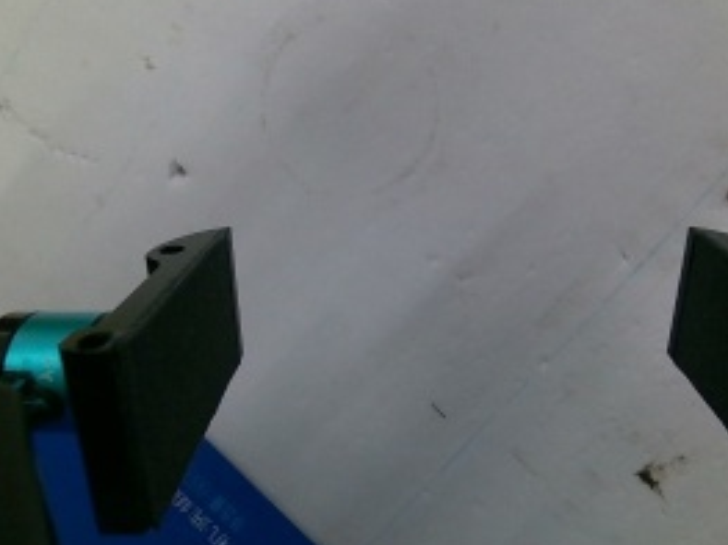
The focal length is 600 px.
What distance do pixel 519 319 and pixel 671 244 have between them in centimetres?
4.3

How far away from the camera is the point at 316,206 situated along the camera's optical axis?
0.168m

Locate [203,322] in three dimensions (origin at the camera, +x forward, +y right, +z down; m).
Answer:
(0.097, -0.025, 0.008)

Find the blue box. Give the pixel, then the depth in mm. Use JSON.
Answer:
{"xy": [220, 529], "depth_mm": 180}

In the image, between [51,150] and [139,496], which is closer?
[139,496]

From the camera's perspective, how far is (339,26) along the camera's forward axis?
0.162 meters

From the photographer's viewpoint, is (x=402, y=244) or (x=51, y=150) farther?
(x=51, y=150)

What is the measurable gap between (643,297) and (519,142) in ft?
0.167

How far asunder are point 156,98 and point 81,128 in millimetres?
26

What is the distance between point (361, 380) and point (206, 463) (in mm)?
54

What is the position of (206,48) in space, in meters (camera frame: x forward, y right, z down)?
(0.172, -0.045, -0.064)

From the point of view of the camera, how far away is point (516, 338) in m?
0.157

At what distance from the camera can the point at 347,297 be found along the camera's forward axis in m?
0.168

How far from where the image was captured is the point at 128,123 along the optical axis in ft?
0.589

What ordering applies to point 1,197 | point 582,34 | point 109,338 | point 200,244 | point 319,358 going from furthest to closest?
point 1,197
point 319,358
point 582,34
point 200,244
point 109,338

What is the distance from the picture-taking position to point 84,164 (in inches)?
7.26

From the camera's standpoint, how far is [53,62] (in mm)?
184

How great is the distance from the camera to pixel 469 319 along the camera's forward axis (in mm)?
160
